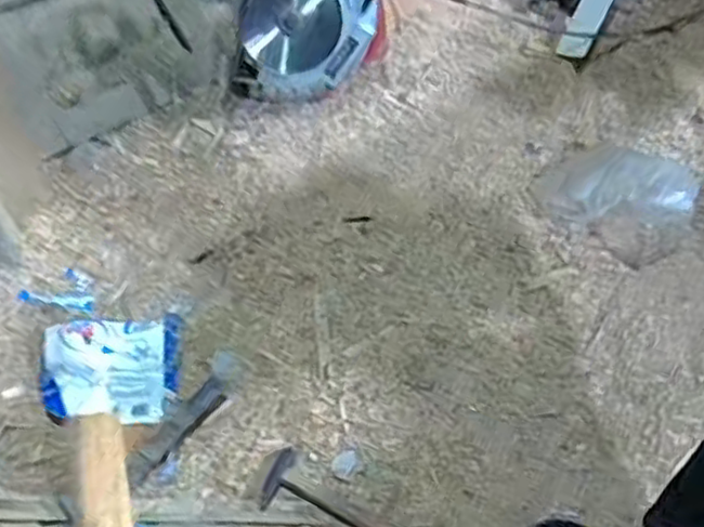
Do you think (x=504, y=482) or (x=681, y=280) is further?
(x=681, y=280)

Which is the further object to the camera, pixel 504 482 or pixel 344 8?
pixel 344 8

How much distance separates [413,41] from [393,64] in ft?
0.326

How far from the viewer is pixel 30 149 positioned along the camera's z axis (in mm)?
1047

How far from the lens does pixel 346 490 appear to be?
815 millimetres

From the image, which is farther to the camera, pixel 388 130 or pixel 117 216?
pixel 388 130

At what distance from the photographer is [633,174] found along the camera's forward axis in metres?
1.086

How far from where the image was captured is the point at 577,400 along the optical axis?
907 mm

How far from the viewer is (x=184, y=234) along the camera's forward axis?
1.032 m

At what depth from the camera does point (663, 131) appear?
1.253 meters

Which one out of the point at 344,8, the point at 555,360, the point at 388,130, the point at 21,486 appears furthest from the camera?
the point at 388,130

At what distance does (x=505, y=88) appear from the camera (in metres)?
1.240

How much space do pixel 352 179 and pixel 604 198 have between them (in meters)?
0.368

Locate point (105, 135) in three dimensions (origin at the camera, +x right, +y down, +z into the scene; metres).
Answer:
(-0.379, -0.197, 1.142)

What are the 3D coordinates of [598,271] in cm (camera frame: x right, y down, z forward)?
(34.5, 1.1, 104.0)

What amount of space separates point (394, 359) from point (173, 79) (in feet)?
2.032

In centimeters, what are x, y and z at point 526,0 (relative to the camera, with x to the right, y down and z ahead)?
(32.2, -48.5, 136.8)

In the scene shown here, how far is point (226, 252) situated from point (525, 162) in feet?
1.584

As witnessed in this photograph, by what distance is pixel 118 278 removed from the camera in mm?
996

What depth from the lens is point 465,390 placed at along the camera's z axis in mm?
903

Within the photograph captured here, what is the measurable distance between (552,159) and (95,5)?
2.561 feet

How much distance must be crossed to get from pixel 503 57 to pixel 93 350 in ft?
2.682

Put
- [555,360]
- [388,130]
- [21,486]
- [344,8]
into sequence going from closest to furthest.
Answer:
[21,486] → [555,360] → [344,8] → [388,130]
